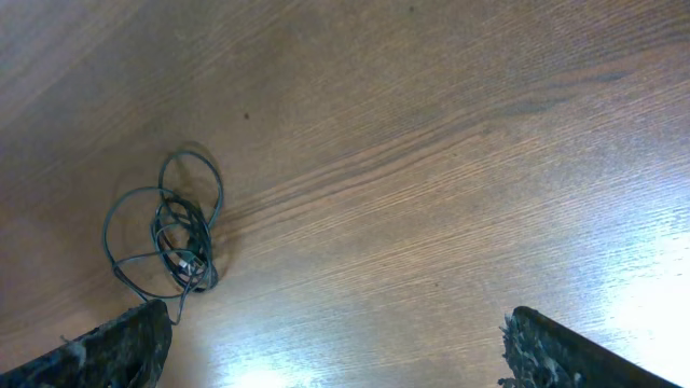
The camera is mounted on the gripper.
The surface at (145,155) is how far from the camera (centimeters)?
40.8 centimeters, roughly.
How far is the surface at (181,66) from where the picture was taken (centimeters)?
Somewhere near 37.2 centimeters.
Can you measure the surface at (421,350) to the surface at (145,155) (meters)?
Best guess: 0.372 meters.
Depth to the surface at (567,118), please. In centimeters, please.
I'd estimate 26.7 centimeters.
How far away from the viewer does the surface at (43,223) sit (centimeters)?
I'd estimate 48.7 centimeters.
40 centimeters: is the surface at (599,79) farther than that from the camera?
No.
